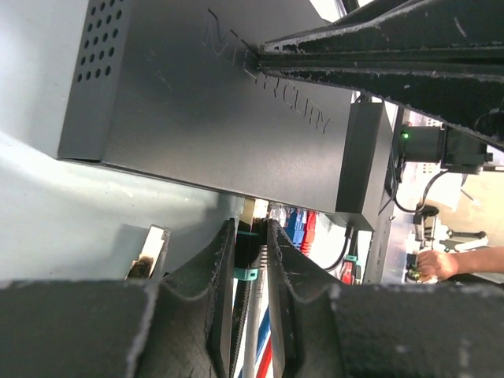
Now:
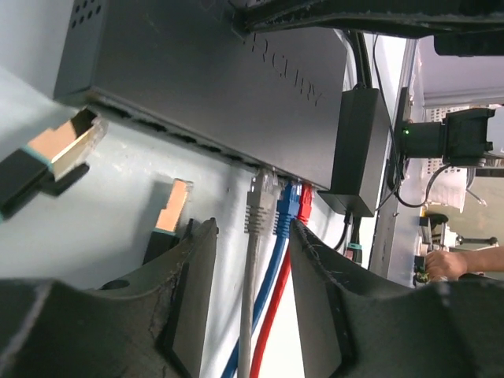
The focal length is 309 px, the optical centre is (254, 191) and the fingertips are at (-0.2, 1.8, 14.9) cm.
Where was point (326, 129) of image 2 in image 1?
[333, 154]
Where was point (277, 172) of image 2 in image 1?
[284, 205]
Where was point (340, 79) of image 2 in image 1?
[348, 100]
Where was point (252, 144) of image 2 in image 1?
[261, 184]
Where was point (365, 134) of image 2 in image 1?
[368, 152]
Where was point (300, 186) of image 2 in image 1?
[305, 212]
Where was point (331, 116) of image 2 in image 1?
[338, 141]
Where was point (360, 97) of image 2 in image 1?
[364, 111]
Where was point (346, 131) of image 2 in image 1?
[350, 148]
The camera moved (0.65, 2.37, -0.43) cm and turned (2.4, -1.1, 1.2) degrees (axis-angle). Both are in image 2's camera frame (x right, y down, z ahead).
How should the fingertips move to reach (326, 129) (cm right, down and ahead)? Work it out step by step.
Same point in image 1: (333, 154)
Lens distortion: small
Corrected for the turn = (333, 154) rotated by (-2.4, 1.1, -1.2) degrees = (338, 165)
Shift in y = 165 - 129 = 36 px
Pixels from centre = 165 - 191 = -26 px
Depth = (focal length * move down - pixels from centre * move ahead) / shift = (309 * 2.37 - (-26) * (-0.43)) / 36 = (732.33 - 11.18) / 36 = 721.15 / 36 = 20.0 cm
Right of the camera = (x - centre x) * depth / focal length = (326 - 254) * 20.0 / 309 = 4.7 cm
Down from the camera = (y - centre y) * depth / focal length = (129 - 191) * 20.0 / 309 = -4.0 cm
Offset = (right, down, depth) - fingertips = (4.7, -4.0, 20.0) - (-0.2, 1.8, 14.9) = (4.9, -5.8, 5.1) cm
Between the fingers? no
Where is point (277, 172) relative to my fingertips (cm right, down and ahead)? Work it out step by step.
Same point in image 1: (284, 205)
Lens distortion: small
Corrected for the turn = (284, 205) rotated by (-2.4, 1.1, -1.2) degrees = (291, 217)
Shift in y = 217 - 172 = 45 px
Pixels from centre = 217 - 191 = 26 px
Depth = (focal length * move down - pixels from centre * move ahead) / shift = (309 * 2.37 - 26 * (-0.43)) / 45 = (732.33 - (-11.18)) / 45 = 743.51 / 45 = 16.5 cm
Right of the camera = (x - centre x) * depth / focal length = (277 - 254) * 16.5 / 309 = 1.2 cm
Down from the camera = (y - centre y) * depth / focal length = (172 - 191) * 16.5 / 309 = -1.0 cm
Offset = (right, down, depth) - fingertips = (1.2, -1.0, 16.5) - (-0.2, 1.8, 14.9) = (1.4, -2.8, 1.6) cm
Between the fingers? no
